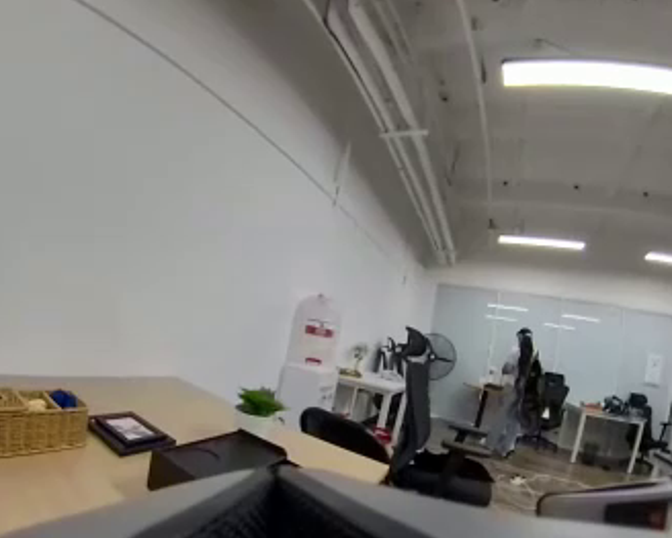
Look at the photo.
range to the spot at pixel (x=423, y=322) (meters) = 5.27
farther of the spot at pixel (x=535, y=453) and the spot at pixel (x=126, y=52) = spot at pixel (x=535, y=453)
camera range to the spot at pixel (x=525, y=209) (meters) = 4.50
